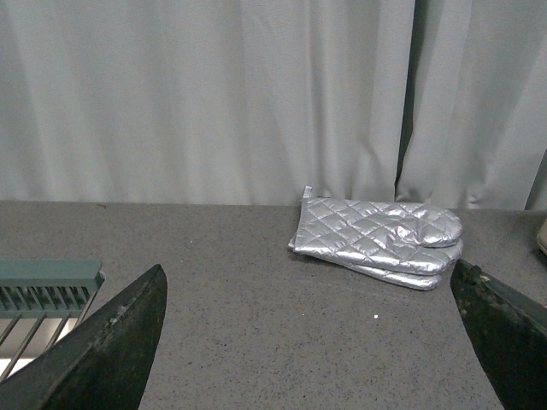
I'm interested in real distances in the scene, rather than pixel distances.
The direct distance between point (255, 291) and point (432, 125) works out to 15.2 inches.
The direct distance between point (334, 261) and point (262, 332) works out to 6.0 inches.
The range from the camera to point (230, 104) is 21.7 inches.
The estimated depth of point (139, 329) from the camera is 3.2 inches.
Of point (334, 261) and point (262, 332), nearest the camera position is point (262, 332).
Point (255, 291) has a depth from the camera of 18.3 inches.
